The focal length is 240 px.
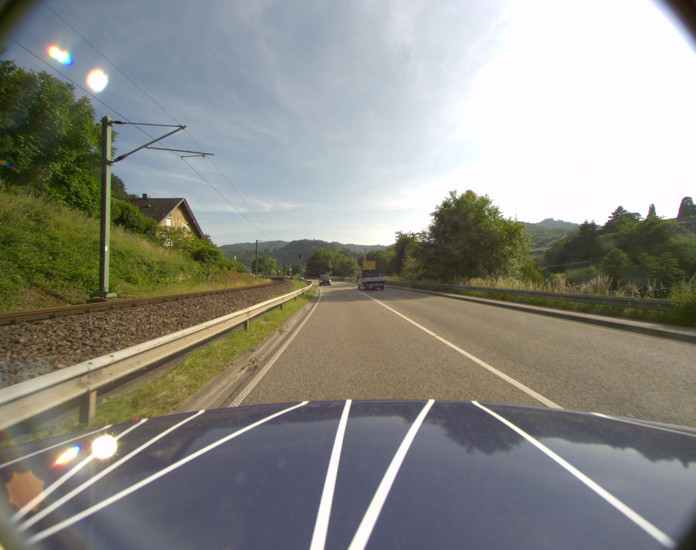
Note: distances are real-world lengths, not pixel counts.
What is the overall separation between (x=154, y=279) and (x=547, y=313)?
945 inches

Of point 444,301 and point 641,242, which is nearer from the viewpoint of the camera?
point 444,301

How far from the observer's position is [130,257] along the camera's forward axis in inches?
658

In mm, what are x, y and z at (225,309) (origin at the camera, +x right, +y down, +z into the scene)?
(-4714, 1215, 9318)

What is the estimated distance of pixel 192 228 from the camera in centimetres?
3622

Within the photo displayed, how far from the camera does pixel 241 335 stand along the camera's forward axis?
21.1 feet

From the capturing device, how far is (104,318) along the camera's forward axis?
588 centimetres

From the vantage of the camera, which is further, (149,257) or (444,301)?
(149,257)

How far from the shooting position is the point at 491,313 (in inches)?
386

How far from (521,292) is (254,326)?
1224 centimetres

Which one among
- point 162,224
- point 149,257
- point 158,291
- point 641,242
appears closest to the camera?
point 158,291

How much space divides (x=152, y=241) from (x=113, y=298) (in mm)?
18045

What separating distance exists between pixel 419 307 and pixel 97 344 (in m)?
11.2

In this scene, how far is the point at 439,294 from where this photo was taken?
60.7 ft

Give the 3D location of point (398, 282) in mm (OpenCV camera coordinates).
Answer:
(6335, 587, 31256)

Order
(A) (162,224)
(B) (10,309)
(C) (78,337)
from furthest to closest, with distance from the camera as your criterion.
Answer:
(A) (162,224), (B) (10,309), (C) (78,337)

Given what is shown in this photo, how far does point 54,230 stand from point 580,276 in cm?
10492

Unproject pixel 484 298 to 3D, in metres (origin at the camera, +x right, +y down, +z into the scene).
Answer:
(7.80, 1.21, 14.12)

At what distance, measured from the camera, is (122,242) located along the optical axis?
18339 millimetres

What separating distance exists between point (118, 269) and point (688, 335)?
24157 millimetres

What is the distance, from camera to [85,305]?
10.3 m

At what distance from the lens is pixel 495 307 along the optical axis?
1063 cm
